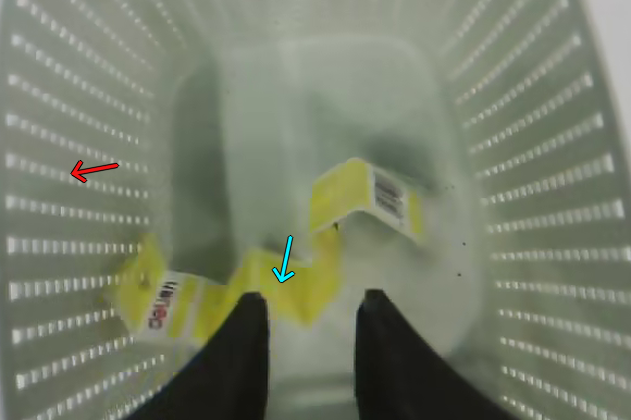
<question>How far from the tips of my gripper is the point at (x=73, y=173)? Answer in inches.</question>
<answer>4.0 in</answer>
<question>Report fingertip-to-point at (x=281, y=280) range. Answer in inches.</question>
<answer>3.2 in</answer>
